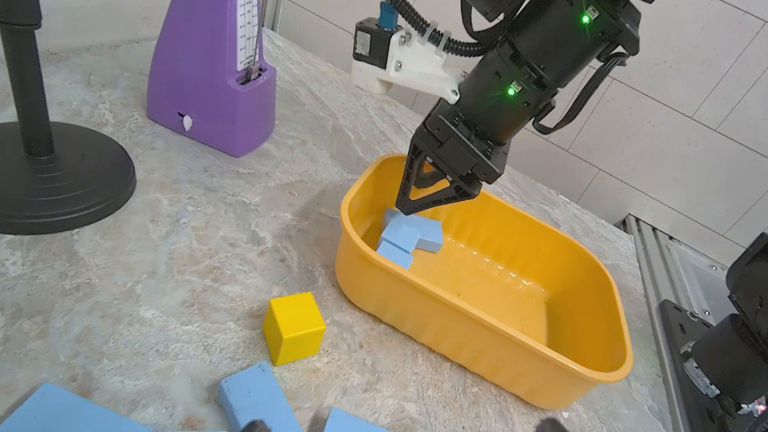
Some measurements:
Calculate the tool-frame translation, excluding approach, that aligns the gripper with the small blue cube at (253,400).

8.3cm left, 9.9cm down.

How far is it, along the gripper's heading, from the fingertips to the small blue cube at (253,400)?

8.6cm.

